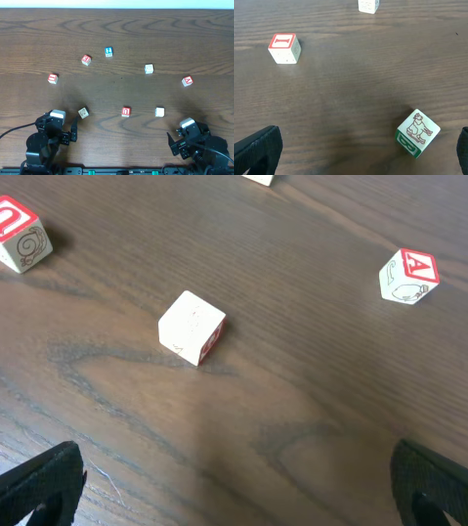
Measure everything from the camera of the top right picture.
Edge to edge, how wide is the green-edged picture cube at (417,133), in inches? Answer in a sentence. The green-edged picture cube at (417,133) is approximately 1.5 in in width.
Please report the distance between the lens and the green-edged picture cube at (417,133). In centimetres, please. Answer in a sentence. The z-distance from the camera to the green-edged picture cube at (417,133) is 17.8 cm.
